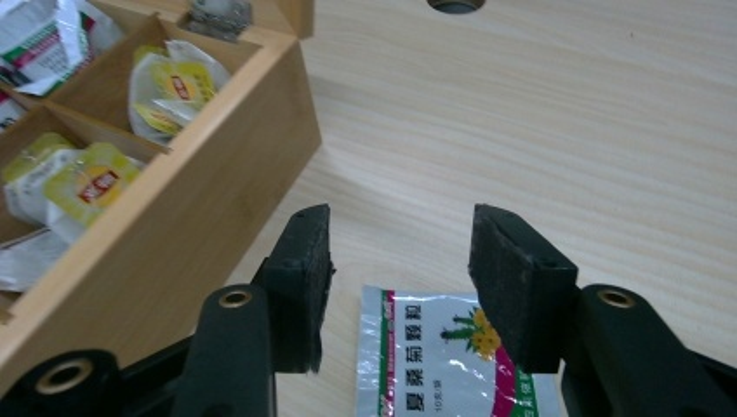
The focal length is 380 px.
From the camera's point of view, is the spot at pixel x=416, y=308 or the spot at pixel x=470, y=30 farther away? Answer in JSON.
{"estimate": "spot at pixel x=470, y=30"}
Range to the silver tea sachet @ x=447, y=357 (centimetres)? Answer in JSON.
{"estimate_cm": 16.3}
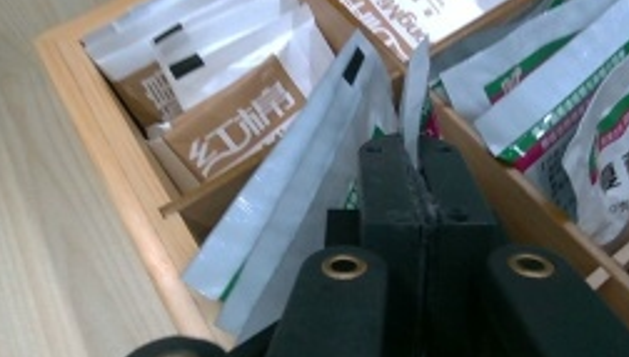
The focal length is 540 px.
From the camera's point of view, is the white sachet @ x=295, y=183 or the spot at pixel x=11, y=163 farther away? Answer in JSON.
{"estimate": "spot at pixel x=11, y=163"}
Range to the spot at pixel x=146, y=183 (centimetres)? Answer in JSON.
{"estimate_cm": 13.7}
